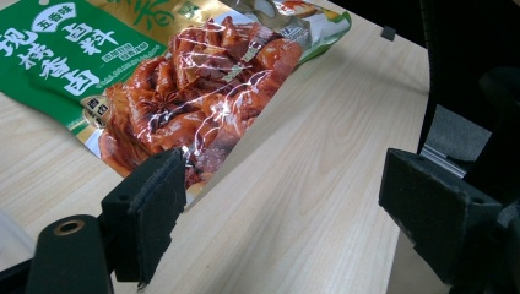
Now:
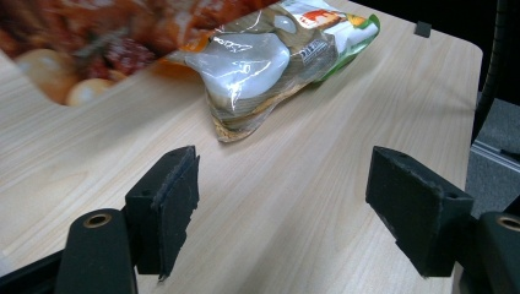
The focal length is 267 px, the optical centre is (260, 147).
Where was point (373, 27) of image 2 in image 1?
[345, 22]
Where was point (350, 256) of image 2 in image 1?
[313, 218]
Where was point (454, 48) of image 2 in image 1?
[413, 52]
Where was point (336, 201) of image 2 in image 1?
[303, 171]
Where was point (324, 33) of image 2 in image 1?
[301, 21]
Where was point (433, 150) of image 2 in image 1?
[390, 135]
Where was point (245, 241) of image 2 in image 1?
[218, 201]
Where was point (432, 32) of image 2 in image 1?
[396, 37]
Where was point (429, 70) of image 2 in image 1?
[391, 68]
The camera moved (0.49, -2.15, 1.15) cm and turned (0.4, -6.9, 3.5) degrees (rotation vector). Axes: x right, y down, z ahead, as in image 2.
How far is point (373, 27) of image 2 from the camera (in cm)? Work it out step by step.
Same point in image 1: (345, 22)
Lens distortion: small
With the camera's turn undone = (345, 22) rotated by (-0.4, 6.9, -3.5) degrees = (373, 12)
Parallax in y = 12 - 27 = -15 px
Pixels from centre = 12 - 147 = -135 px
Depth = (focal length * move down - pixels from centre * move ahead) / parallax = (267 * (-2.15) - (-135) * 1.15) / (-15) = (-574.05 - (-155.25)) / (-15) = -418.8 / (-15) = 27.9 cm
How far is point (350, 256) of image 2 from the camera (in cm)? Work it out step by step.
Same point in image 1: (313, 218)
Lens distortion: small
With the camera's turn undone = (313, 218) rotated by (-0.4, 6.9, -3.5) degrees = (352, 218)
Parallax in y = 218 - 256 = -38 px
Pixels from centre = 218 - 147 = 71 px
Depth = (focal length * move down - pixels from centre * move ahead) / parallax = (267 * (-2.15) - 71 * 1.15) / (-38) = (-574.05 - 81.65) / (-38) = -655.7 / (-38) = 17.3 cm
